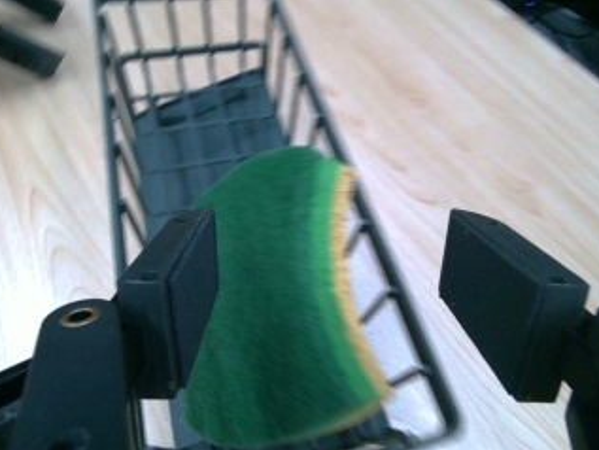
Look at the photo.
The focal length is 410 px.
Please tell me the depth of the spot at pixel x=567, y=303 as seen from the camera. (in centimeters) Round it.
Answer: 7 centimeters
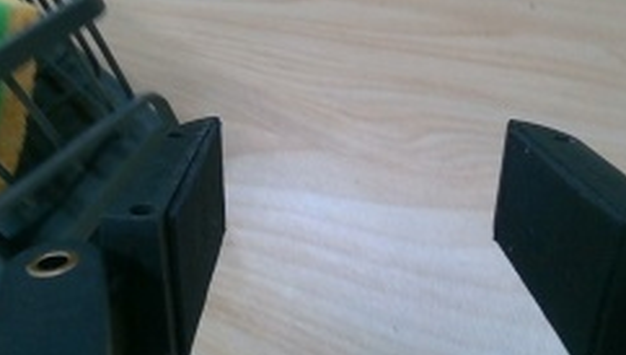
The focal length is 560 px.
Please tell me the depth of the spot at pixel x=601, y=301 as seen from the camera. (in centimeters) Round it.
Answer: 8 centimeters
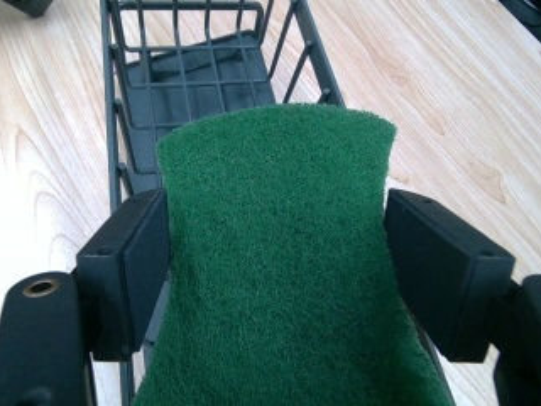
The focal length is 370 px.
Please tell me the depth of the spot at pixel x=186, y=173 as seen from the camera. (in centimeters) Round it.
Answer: 10 centimeters
